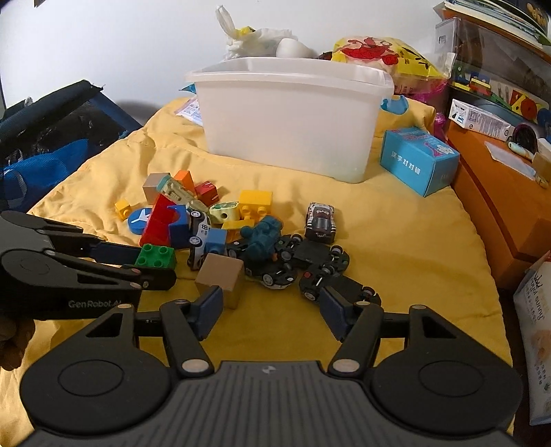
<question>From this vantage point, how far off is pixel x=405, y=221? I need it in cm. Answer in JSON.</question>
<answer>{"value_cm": 25.1}</answer>
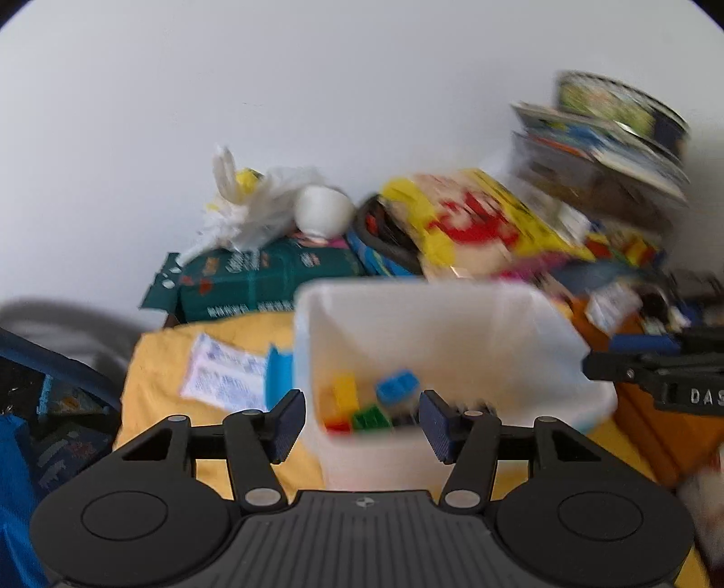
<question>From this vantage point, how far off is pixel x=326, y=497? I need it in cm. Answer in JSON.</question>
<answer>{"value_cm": 6.0}</answer>
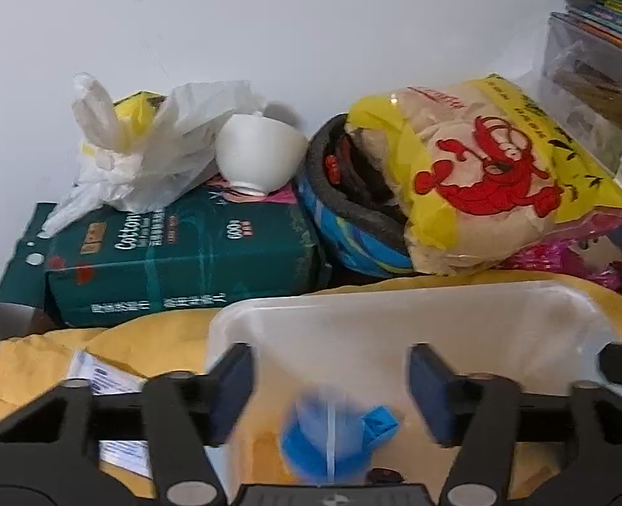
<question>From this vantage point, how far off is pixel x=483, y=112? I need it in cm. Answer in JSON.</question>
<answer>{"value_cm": 40.3}</answer>
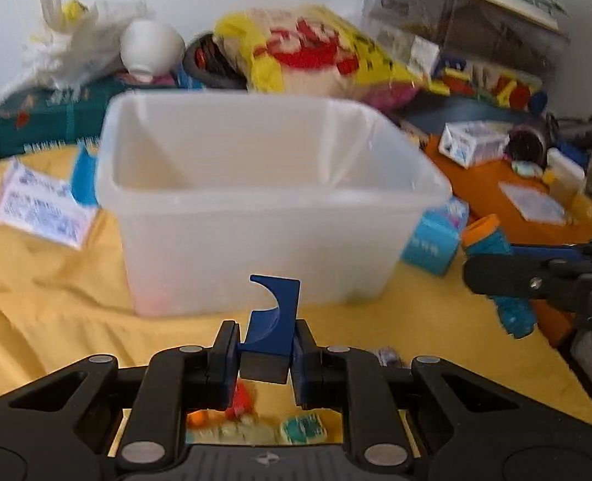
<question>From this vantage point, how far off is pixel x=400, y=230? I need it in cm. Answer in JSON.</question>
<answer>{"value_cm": 32.1}</answer>
